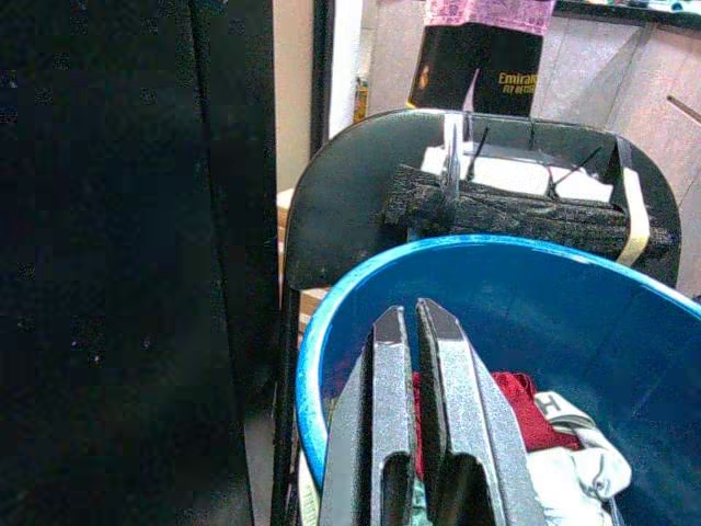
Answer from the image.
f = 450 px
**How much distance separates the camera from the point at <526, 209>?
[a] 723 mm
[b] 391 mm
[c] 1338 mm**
[b] 391 mm

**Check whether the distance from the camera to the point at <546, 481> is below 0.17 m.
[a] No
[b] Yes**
[a] No

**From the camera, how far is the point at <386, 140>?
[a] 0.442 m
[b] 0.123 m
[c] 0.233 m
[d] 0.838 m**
[a] 0.442 m

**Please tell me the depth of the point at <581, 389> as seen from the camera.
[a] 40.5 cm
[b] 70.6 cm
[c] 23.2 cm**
[a] 40.5 cm

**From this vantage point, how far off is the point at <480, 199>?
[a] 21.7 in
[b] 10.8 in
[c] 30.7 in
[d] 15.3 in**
[d] 15.3 in

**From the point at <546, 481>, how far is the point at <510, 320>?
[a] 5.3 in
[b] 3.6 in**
[a] 5.3 in

